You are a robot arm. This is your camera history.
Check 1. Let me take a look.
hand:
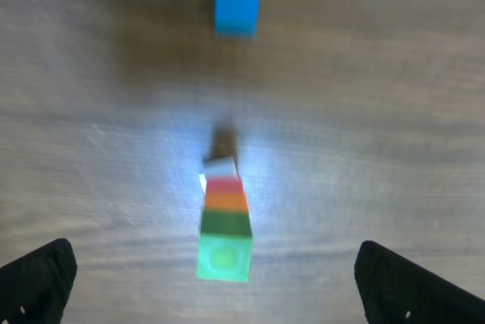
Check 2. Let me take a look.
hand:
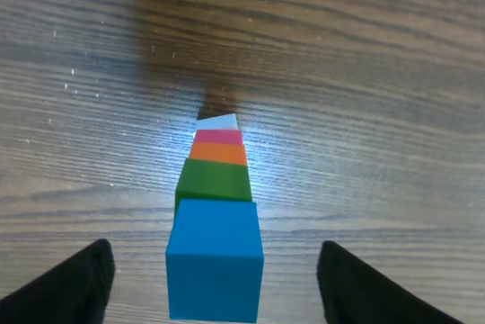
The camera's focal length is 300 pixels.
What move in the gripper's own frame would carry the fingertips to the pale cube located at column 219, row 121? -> 2 mm to the right, 9 mm up, 106 mm forward
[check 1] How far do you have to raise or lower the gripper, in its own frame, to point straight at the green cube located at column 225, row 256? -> 32 mm down
